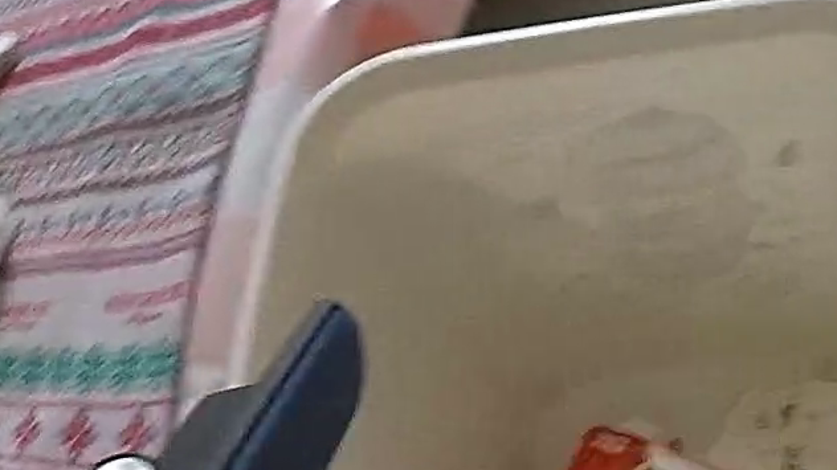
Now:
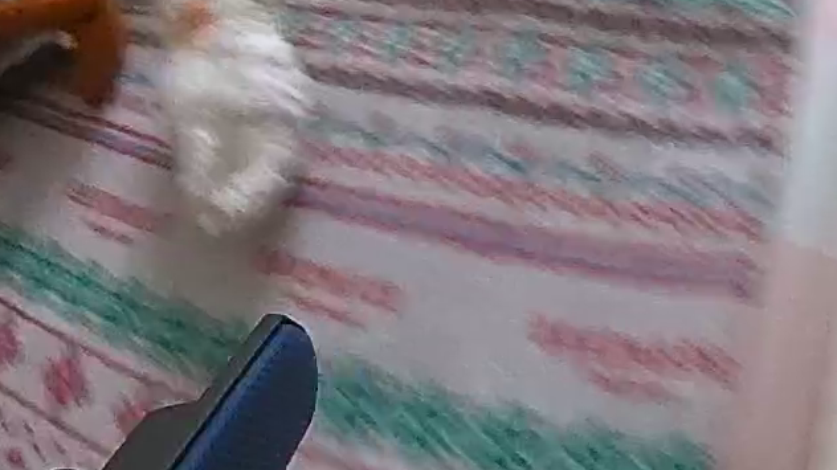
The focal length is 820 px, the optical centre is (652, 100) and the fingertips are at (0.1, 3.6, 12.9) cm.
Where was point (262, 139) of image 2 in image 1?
out of view
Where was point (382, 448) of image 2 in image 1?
[41, 389]
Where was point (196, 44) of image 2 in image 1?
out of view
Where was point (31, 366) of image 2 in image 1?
out of view
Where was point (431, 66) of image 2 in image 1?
[69, 179]
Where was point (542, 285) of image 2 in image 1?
[111, 278]
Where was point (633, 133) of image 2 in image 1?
[161, 180]
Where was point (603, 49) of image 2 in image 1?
[150, 139]
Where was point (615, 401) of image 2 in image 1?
[139, 328]
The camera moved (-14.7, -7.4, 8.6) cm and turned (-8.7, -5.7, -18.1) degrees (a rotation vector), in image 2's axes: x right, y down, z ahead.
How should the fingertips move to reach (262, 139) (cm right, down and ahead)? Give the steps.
Same point in image 1: out of view, so can't triangulate
Depth ≈ 17.4 cm
Right of the camera ≈ -9.0 cm
Down from the camera ≈ 0.9 cm
From the fingertips = (right, down, depth) - fingertips = (-9.0, 0.9, 17.4) - (0.1, 3.6, 12.9) = (-9.1, -2.7, 4.5) cm
Between the fingers? no
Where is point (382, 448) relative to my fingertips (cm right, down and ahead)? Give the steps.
Same point in image 1: (41, 389)
Lens distortion: large, but it mostly cancels out here
Corrected for the turn = (41, 389) rotated by (8.7, 5.7, 18.1) degrees = (136, 72)
Parallax in y = 72 - 448 = -376 px
Pixels from centre = 72 - 100 = -28 px
Depth = (focal length * move down - pixels from centre * move ahead) / parallax = (820 * (-7.4) - (-28) * 8.6) / (-376) = (-6068 - (-240.8)) / (-376) = -5827.2 / (-376) = 15.5 cm
Right of the camera ≈ -5.7 cm
Down from the camera ≈ 7.3 cm
From the fingertips = (right, down, depth) - fingertips = (-5.7, 7.3, 15.5) - (0.1, 3.6, 12.9) = (-5.8, 3.7, 2.6) cm
Between the fingers? no
